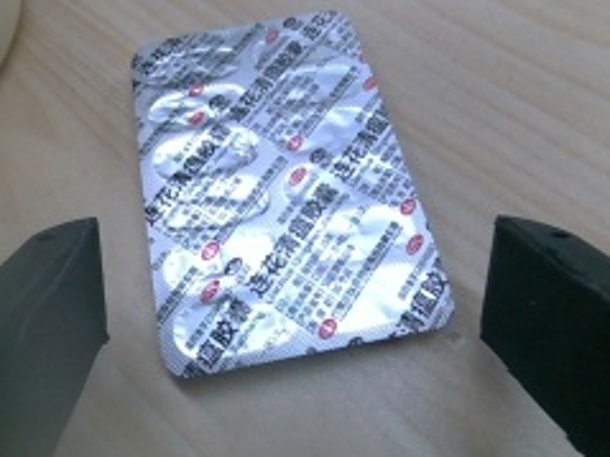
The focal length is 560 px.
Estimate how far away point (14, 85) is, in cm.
15.0
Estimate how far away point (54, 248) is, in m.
0.082
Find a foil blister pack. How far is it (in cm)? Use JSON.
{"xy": [287, 190], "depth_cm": 11.9}
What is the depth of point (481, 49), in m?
0.144
